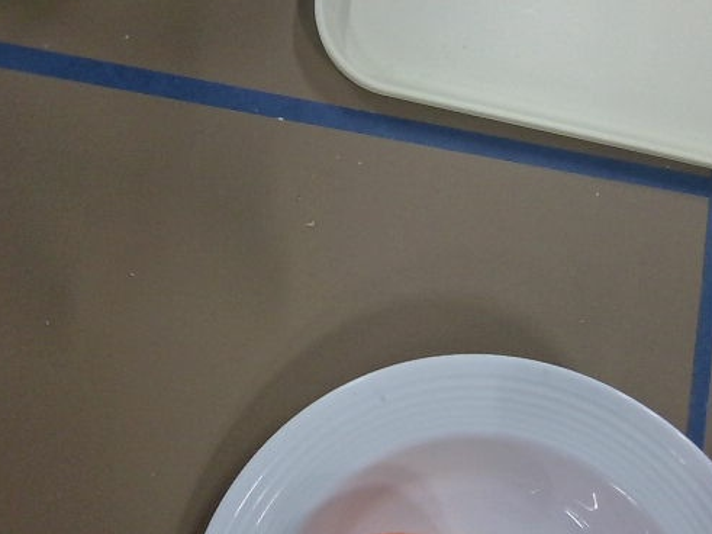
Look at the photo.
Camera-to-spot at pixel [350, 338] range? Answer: 11.3 inches
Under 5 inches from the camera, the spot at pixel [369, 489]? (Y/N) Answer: N
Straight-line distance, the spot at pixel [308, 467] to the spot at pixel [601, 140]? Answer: 7.3 inches
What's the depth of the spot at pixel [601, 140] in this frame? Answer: 11.5 inches
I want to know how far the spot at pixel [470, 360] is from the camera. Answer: 10.4 inches
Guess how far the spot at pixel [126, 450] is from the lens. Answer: 10.7 inches
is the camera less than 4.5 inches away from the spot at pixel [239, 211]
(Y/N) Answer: N
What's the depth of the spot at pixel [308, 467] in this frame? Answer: 10.3 inches
